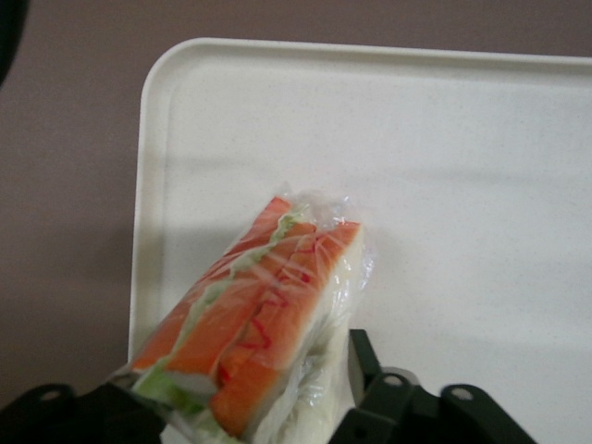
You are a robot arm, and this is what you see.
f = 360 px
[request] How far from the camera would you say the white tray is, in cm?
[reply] 18.7
